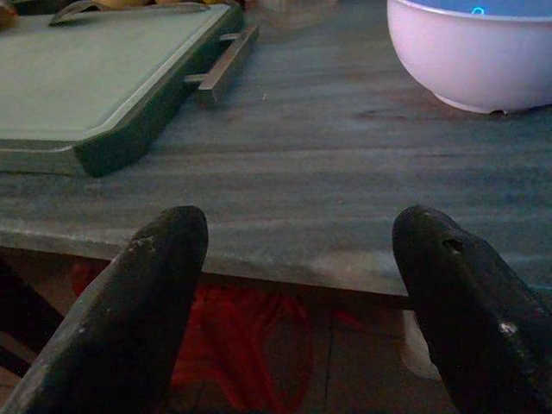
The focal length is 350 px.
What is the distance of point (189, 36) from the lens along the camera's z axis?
311 millimetres

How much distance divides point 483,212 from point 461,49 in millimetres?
79

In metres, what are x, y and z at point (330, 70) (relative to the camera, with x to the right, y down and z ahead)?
(0.041, -0.110, 0.276)

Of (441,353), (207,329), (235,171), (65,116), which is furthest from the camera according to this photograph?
(207,329)

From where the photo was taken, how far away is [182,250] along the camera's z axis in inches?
3.15

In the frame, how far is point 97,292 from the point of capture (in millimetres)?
62

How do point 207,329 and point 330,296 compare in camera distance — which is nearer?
point 330,296

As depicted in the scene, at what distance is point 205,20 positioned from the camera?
0.34 m

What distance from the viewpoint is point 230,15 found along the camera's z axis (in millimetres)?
355

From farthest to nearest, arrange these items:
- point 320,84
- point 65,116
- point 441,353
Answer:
point 320,84, point 65,116, point 441,353

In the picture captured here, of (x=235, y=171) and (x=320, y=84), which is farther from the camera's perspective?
(x=320, y=84)

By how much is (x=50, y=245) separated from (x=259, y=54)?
0.23 metres

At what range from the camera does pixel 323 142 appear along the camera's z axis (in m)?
0.20

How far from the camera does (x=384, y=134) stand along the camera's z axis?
20.5 cm

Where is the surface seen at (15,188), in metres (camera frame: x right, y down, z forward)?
(-0.155, -0.012, 0.201)

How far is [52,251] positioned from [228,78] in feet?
0.55

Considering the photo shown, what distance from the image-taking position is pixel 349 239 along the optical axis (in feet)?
0.50

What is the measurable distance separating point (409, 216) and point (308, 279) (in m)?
0.07

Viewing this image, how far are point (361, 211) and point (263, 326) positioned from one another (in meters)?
0.37

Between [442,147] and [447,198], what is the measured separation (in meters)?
0.04

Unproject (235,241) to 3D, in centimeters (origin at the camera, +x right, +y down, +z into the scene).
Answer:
(-2.0, 1.5, 15.8)

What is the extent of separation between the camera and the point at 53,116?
0.726 ft

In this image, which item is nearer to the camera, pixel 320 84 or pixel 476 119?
pixel 476 119
